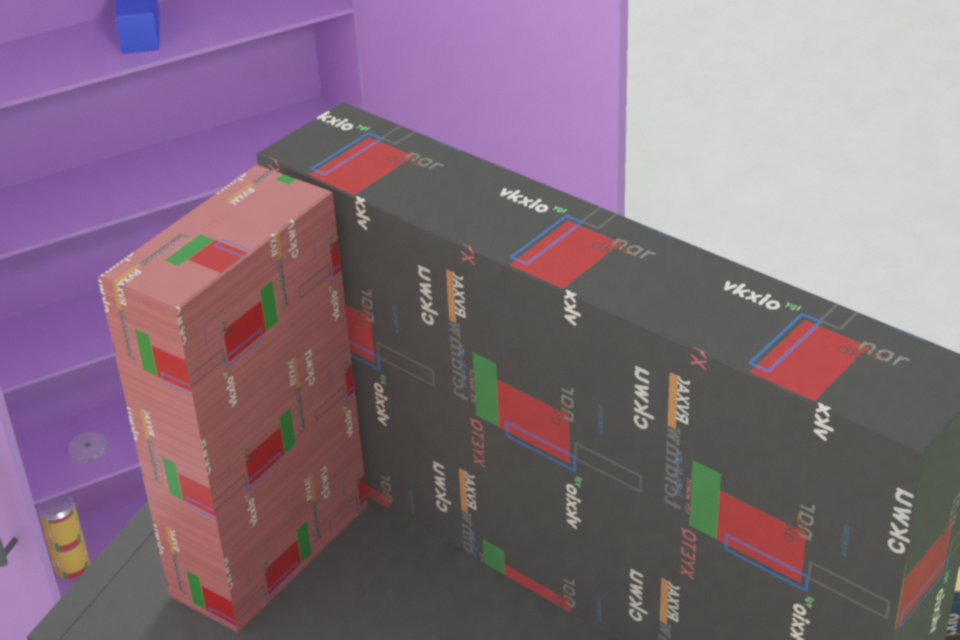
* **viewer distance to the box at (240,390):** 2.1 ft.
* **farther target (point (887,565), point (394,115)):** Point (394,115).
* **measured distance the box at (240,390) to point (109,3):** 5.2 ft.
* **point (773,207)/point (410,227) closer to camera:** Point (410,227).
* **estimated depth of point (109,3):** 6.9 ft.
* **estimated depth of point (657,140):** 11.1 ft.
